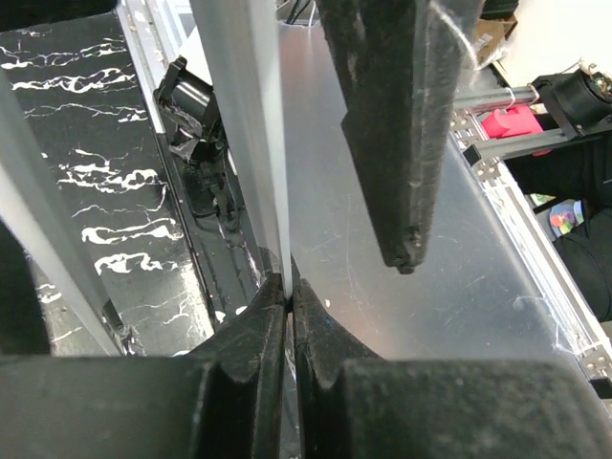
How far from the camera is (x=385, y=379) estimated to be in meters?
0.03

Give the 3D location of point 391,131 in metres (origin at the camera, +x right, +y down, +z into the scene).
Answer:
(0.016, -0.019, 0.079)

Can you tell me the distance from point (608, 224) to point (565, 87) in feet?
0.96

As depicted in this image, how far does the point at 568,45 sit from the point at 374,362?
231.1cm

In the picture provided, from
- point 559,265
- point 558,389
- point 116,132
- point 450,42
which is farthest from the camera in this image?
point 559,265

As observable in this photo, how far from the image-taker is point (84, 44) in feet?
1.84

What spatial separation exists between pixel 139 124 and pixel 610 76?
0.86m

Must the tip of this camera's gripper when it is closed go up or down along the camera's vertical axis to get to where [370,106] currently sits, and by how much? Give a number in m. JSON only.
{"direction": "up", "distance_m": 0.044}

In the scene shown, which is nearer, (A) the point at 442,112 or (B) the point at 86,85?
(A) the point at 442,112

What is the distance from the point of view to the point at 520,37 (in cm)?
203.2

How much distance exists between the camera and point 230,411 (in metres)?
0.05

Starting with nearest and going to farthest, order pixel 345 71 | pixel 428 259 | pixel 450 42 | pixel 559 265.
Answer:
pixel 450 42 → pixel 345 71 → pixel 428 259 → pixel 559 265

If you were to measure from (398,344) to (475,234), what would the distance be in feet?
0.82

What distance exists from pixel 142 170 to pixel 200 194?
79mm

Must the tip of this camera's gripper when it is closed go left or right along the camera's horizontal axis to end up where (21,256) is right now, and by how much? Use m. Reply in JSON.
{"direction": "left", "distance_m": 0.049}

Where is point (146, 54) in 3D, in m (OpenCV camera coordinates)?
(-0.231, -0.255, 0.593)

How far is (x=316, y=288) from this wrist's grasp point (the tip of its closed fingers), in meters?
0.39

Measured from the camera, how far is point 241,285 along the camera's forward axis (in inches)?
19.68

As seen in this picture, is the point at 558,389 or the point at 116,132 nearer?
the point at 558,389

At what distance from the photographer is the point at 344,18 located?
84mm

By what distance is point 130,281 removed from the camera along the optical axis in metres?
0.46

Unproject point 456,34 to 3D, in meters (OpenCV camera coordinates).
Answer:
(0.023, -0.030, 0.065)

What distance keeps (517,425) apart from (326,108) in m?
0.67

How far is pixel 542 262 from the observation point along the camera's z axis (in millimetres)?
698

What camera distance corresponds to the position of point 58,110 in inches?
20.07

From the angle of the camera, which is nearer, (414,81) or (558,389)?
(558,389)

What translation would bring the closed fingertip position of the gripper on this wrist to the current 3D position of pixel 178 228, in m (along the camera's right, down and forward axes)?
(-0.150, -0.021, 0.352)
